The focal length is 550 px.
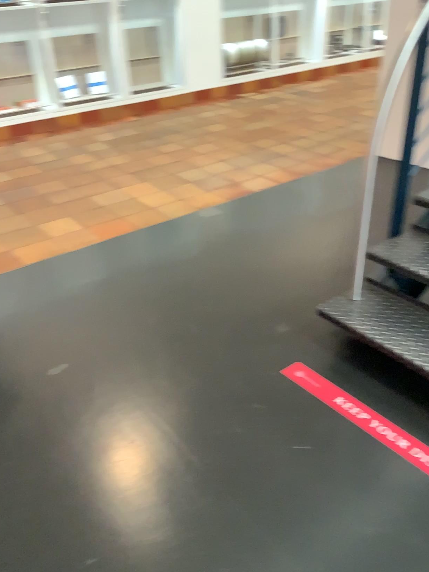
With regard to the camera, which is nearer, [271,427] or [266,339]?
[271,427]

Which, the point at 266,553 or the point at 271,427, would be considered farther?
the point at 271,427

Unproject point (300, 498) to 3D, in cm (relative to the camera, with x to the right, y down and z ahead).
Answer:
(27, 66, 172)

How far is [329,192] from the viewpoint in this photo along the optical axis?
13.1ft

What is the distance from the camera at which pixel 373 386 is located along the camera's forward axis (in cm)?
216

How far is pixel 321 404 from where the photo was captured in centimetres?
208

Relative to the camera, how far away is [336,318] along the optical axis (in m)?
2.28

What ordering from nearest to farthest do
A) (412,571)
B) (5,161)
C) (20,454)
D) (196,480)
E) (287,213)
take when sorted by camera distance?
(412,571)
(196,480)
(20,454)
(287,213)
(5,161)

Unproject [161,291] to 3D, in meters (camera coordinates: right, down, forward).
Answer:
(-0.27, 0.03, 2.87)

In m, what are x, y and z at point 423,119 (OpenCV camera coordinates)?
(1.59, -1.27, 4.20)

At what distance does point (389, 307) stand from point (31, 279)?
6.18ft

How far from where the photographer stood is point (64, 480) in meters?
1.82

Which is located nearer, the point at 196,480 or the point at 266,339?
the point at 196,480

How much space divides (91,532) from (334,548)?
0.71 m

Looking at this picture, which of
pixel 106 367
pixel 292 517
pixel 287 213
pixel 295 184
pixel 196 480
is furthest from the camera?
pixel 295 184

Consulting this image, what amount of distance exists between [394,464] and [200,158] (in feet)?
11.4

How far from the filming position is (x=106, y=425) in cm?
204

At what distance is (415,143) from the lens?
13.7 feet

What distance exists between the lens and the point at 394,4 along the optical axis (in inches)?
159

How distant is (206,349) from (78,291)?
865 millimetres

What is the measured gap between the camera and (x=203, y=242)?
3.37 metres

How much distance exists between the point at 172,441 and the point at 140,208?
7.30 feet

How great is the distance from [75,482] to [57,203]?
260 cm
